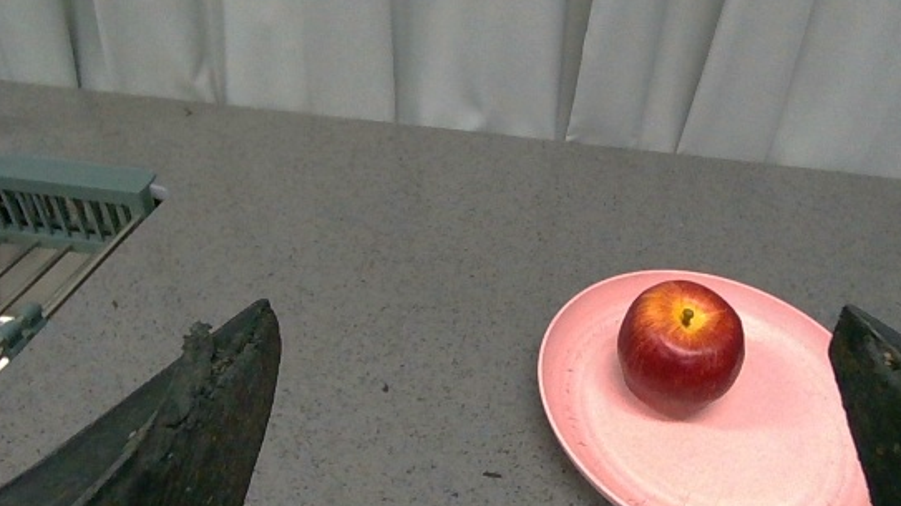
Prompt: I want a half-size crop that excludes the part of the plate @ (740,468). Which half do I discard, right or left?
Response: right

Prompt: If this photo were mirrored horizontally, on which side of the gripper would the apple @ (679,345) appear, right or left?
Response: left

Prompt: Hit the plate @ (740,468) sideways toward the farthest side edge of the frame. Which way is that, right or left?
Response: left

